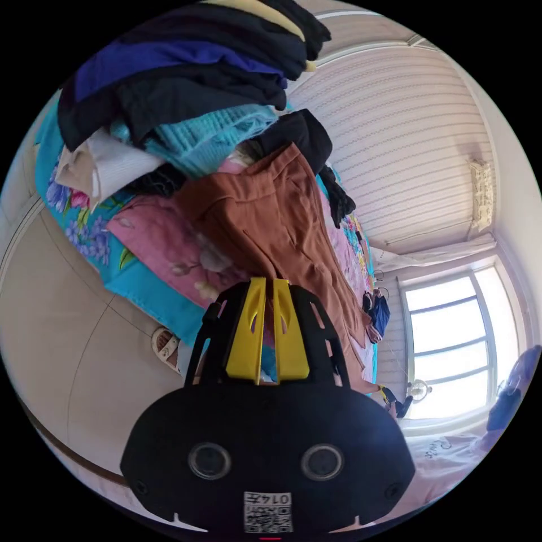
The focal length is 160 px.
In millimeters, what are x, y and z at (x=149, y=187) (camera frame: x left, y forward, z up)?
(160, 149, 116)

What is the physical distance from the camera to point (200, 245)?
0.208 metres

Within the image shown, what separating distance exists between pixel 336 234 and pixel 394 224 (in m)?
1.686

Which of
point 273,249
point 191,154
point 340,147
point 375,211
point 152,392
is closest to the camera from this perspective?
point 191,154

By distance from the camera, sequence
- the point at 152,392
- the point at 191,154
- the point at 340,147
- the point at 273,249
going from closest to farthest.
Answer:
the point at 191,154 < the point at 273,249 < the point at 152,392 < the point at 340,147

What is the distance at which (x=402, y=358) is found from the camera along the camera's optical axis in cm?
128.6

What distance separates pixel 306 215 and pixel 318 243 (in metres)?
0.117

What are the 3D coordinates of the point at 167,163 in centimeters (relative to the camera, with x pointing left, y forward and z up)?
(12.9, 13.8, 13.9)

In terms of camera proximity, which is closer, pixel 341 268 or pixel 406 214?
pixel 341 268

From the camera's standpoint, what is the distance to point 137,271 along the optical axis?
0.171 meters

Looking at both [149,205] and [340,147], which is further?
[340,147]

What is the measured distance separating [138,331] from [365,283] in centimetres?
147.1

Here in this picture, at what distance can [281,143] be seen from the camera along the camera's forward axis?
31.4 centimetres

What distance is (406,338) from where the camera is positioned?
140.4 cm

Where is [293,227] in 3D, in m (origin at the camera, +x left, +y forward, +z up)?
(-0.054, 0.383, 0.122)

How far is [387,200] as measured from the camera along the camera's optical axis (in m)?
1.483

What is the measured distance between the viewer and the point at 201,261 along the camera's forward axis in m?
0.210

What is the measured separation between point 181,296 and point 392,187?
85.19 inches

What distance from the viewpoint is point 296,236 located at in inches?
14.77

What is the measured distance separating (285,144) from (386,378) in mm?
2105

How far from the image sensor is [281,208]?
36.1 cm

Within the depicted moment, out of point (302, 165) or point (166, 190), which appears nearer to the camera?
point (166, 190)

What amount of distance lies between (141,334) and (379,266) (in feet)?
8.727
